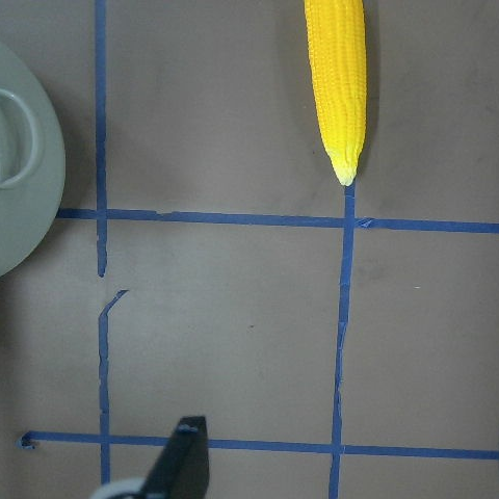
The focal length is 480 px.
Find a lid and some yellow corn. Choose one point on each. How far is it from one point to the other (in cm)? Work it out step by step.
Lid: pixel (23, 158), depth ≈ 36.7 cm
Yellow corn: pixel (335, 21), depth ≈ 40.6 cm
Gap across the image ≈ 26.9 cm
Depth gap = 40.6 − 36.7 = 3.9 cm
Total distance = √(gap across the image² + depth gap²) = √(26.9² + 3.9²) = 27.2 cm
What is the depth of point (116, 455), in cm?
50.9
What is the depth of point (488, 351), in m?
0.49
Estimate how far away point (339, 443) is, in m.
0.51
